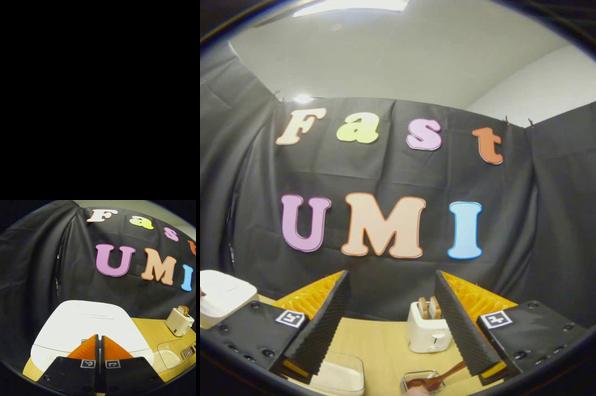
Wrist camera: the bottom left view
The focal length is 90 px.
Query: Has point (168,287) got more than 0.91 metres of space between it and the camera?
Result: no
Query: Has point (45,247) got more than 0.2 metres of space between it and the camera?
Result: yes
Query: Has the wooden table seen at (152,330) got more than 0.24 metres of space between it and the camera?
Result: yes
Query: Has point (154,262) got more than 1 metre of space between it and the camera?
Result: no
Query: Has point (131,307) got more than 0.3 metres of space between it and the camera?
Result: yes
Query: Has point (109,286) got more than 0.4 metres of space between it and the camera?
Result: yes
